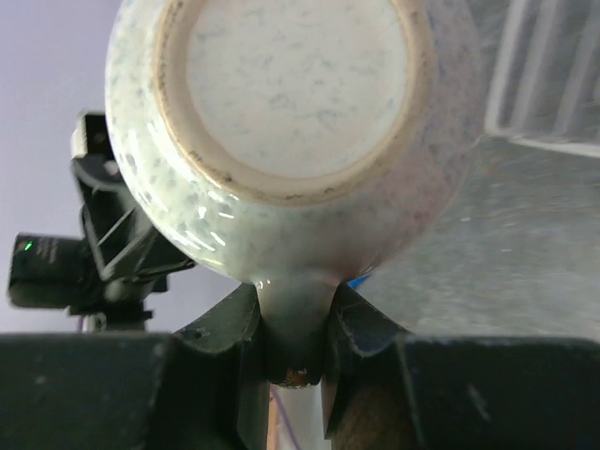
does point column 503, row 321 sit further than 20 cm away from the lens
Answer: yes
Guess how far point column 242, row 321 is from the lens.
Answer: 8.4 cm from the camera.
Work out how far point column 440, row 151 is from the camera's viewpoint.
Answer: Somewhere near 7.7 cm.
